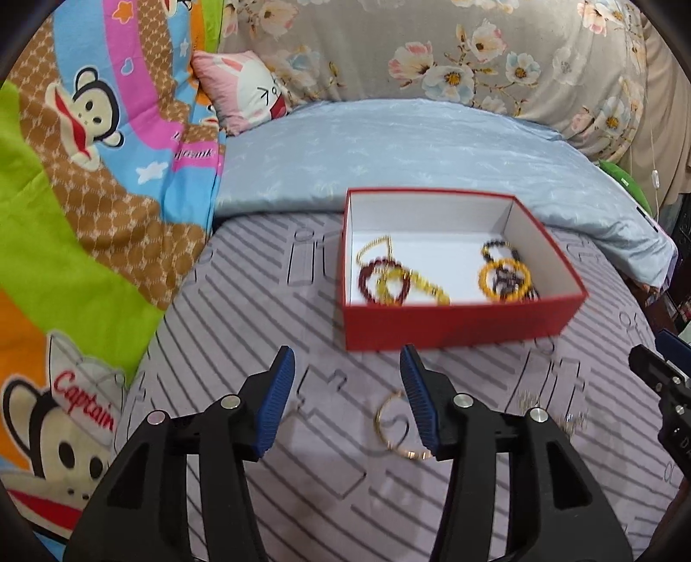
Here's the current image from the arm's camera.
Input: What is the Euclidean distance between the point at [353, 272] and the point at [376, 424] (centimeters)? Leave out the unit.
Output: 16.5
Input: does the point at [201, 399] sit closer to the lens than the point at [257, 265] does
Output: Yes
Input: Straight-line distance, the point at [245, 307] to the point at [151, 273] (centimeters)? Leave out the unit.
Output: 19.4
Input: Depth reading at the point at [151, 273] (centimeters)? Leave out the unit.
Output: 31.7
